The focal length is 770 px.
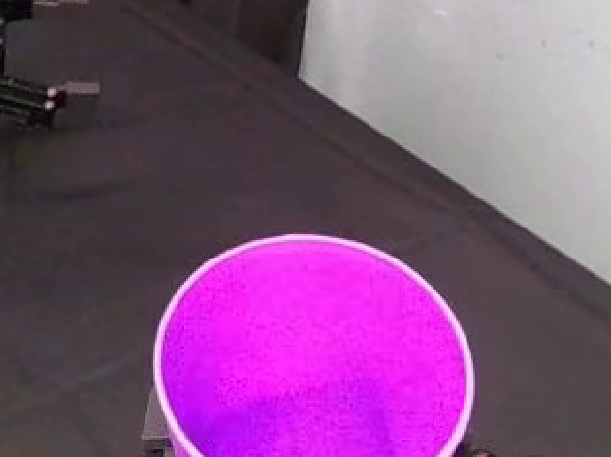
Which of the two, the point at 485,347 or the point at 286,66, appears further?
the point at 286,66

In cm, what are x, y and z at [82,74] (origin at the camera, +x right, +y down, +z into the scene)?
(-19.6, -13.6, 65.3)

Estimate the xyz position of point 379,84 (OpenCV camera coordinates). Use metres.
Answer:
(0.097, -0.193, 1.012)

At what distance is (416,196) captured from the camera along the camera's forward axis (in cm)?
56.2

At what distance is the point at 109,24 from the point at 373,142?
1.038 ft

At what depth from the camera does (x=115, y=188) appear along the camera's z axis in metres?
0.519

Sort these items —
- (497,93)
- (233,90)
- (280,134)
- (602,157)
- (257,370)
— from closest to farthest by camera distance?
(257,370)
(280,134)
(233,90)
(602,157)
(497,93)

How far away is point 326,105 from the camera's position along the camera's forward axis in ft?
2.183

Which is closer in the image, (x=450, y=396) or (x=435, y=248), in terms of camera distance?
(x=450, y=396)

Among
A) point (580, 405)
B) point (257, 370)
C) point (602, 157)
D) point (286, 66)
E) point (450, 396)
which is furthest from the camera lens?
point (286, 66)

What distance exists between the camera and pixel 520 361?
0.437 metres

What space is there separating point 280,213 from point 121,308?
0.460 feet

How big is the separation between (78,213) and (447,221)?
251 mm

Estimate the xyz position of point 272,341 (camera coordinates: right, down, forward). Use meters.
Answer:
(-0.008, 0.026, 0.179)

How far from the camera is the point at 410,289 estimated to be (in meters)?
0.166

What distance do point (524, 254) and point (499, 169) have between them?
1.278 feet

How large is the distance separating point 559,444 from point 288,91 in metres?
0.392

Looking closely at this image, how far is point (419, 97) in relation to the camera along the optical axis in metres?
0.959

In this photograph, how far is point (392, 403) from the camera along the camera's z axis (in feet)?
0.584

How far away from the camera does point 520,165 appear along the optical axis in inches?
33.96

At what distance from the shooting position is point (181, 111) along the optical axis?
623 mm

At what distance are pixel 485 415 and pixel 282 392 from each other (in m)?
0.242
